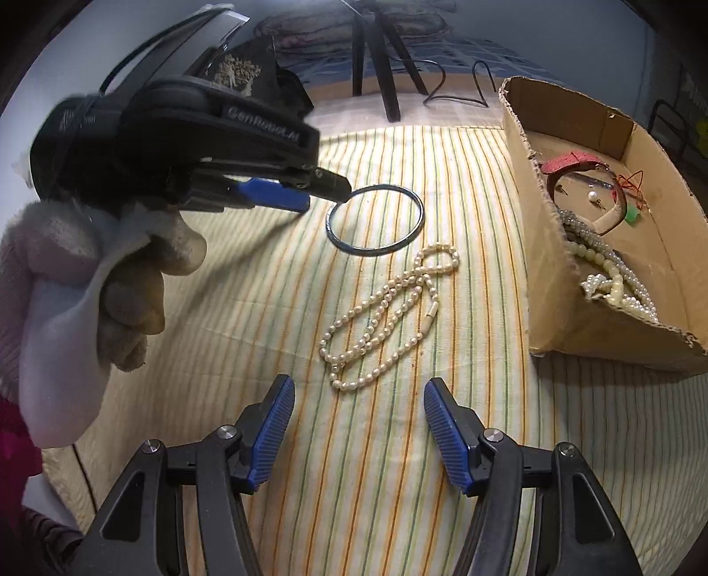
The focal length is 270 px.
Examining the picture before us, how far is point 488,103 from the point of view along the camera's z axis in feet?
0.835

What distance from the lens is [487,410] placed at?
4.43 inches

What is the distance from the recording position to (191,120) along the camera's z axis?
61mm

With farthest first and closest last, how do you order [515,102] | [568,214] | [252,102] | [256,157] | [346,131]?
1. [346,131]
2. [515,102]
3. [568,214]
4. [256,157]
5. [252,102]

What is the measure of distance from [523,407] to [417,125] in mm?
277

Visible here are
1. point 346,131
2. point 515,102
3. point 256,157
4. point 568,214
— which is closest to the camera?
point 256,157

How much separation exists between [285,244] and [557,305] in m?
0.171

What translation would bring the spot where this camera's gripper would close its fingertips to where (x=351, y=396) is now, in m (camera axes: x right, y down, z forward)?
(-0.003, 0.008, 0.002)

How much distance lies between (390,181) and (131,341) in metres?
0.201

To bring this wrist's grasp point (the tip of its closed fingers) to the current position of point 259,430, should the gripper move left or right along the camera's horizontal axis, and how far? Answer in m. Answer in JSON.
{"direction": "left", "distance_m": 0.031}

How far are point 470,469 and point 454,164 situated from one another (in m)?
0.217

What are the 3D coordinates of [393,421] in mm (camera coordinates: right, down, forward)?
(18, 54, 121)

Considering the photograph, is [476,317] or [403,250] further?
[403,250]

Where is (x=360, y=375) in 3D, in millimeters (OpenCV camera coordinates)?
(2, 34, 135)

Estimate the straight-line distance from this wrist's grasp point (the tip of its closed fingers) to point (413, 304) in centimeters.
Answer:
5.1

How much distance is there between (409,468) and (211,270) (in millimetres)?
195

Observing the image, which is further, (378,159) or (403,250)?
(378,159)

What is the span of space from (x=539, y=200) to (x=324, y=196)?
123 millimetres

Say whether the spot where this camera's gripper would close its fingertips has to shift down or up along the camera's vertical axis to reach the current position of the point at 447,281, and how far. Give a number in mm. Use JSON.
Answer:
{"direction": "up", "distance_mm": 51}

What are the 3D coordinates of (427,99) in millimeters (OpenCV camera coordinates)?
(96, -279, 278)

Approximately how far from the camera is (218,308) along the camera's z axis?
0.176 metres

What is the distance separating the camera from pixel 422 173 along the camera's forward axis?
0.641 feet

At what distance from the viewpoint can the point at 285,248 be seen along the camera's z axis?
0.186 m

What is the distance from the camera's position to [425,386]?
11.5 centimetres

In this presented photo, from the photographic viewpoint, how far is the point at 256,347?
0.154 metres

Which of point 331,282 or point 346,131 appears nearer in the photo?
point 331,282

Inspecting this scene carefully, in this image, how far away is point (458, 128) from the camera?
22.4cm
